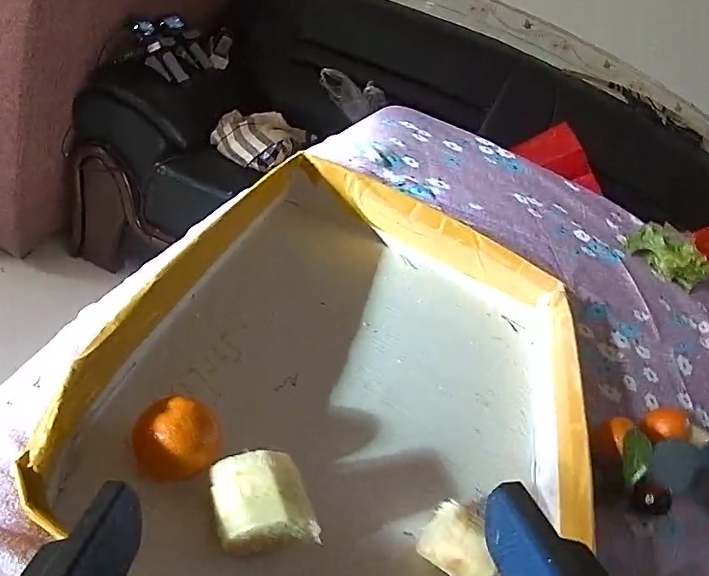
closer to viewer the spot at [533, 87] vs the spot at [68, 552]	The spot at [68, 552].
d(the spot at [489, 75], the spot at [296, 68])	0.6 meters.
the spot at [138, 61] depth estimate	1.2 meters.
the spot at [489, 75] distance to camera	1.4 meters.
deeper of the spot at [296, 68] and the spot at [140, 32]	The spot at [296, 68].
